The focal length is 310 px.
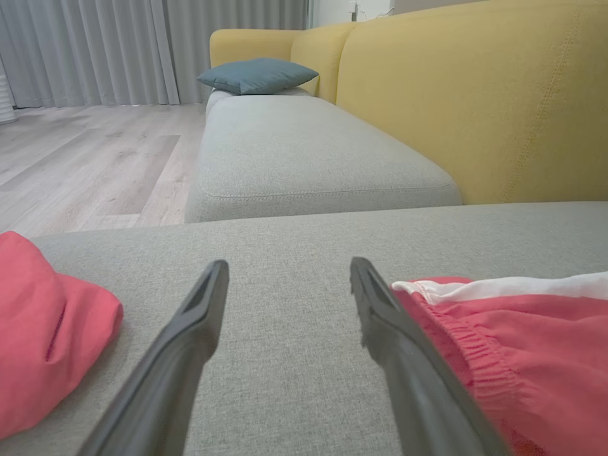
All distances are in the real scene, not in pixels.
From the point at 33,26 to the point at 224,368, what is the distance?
4123 millimetres

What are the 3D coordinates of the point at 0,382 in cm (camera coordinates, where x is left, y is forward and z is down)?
(15.5, 14.0, 7.9)

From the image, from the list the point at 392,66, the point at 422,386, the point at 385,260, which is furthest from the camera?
the point at 392,66

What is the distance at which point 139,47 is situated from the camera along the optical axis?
3042 millimetres

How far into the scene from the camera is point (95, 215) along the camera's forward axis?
114.3 cm

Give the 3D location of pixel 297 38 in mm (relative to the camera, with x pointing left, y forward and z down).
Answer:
(52, 2402, -1450)

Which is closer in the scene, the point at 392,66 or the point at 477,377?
the point at 477,377

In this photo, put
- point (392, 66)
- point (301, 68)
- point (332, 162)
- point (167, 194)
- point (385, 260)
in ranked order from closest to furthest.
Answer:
point (385, 260), point (332, 162), point (392, 66), point (167, 194), point (301, 68)

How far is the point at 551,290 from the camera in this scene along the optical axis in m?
0.22

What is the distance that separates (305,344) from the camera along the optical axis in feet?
0.72

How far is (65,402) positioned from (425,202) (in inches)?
24.33

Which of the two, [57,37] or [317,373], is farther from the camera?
[57,37]

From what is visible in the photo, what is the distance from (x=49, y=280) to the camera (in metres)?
0.20

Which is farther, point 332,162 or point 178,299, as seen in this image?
point 332,162

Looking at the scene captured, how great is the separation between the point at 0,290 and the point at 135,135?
2.34 meters

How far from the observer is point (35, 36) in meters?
2.79

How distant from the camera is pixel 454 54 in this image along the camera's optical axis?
0.73 metres

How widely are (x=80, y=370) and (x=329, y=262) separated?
0.21 m

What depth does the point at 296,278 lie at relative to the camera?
0.927 ft

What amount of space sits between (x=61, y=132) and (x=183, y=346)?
9.497 feet

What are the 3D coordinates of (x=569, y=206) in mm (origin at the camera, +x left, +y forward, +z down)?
(-415, 492, -34)

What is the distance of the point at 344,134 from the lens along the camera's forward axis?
81.7 cm

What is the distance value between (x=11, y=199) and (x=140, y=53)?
249.2cm
